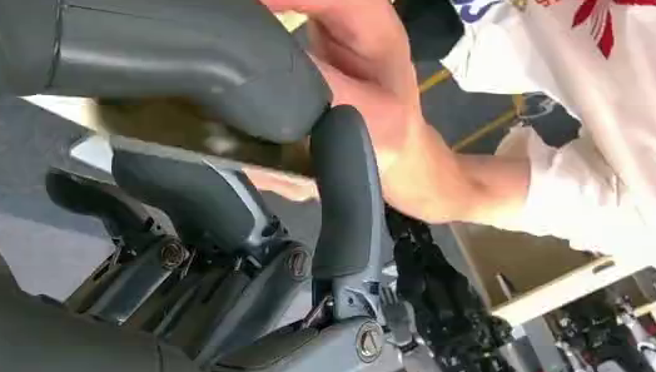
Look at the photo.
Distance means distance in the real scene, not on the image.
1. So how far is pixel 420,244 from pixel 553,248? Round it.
About 0.7 meters.
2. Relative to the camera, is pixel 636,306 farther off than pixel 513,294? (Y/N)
Y.
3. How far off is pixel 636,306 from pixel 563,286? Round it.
It comes to 2.2 meters.
